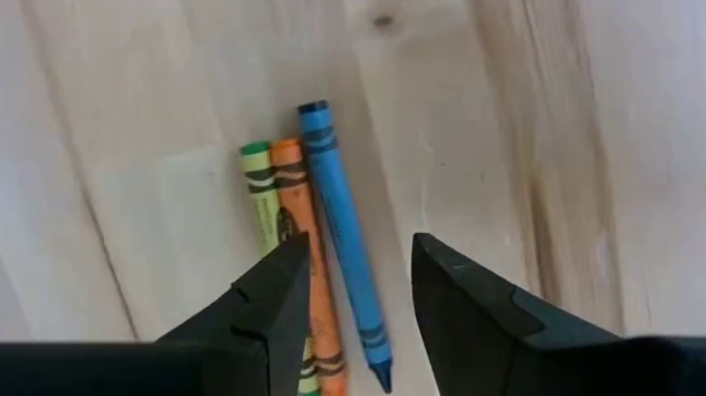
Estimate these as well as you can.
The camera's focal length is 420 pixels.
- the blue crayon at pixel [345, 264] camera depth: 12 centimeters
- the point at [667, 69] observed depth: 11 centimeters
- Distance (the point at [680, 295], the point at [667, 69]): 6 centimeters
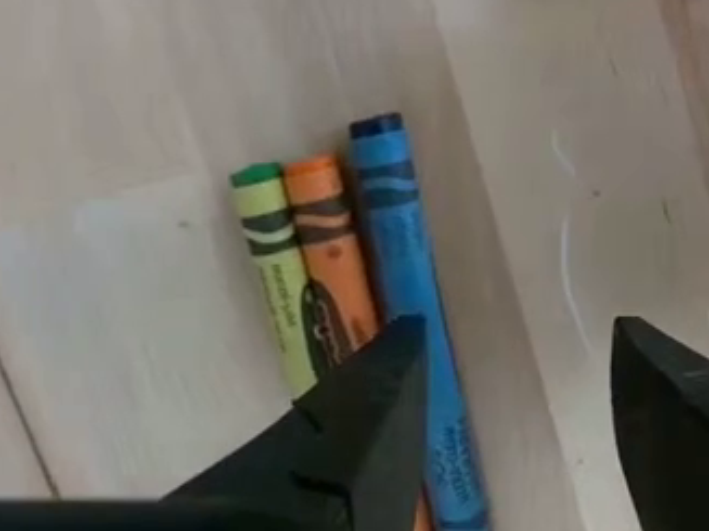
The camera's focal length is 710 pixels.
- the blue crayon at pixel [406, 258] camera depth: 11 centimeters
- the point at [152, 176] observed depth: 12 centimeters
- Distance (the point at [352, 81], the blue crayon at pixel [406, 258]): 3 centimeters
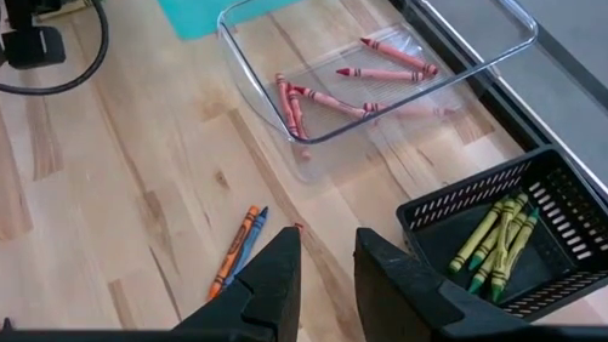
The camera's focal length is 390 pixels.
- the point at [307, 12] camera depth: 47 centimeters
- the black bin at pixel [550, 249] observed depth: 35 centimeters
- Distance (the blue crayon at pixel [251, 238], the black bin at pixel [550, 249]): 26 centimeters
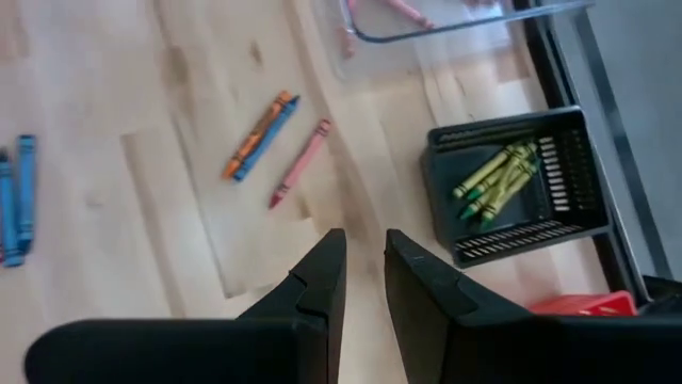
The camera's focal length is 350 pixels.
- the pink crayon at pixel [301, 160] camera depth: 30 centimeters
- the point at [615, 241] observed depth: 34 centimeters
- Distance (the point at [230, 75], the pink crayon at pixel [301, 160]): 10 centimeters
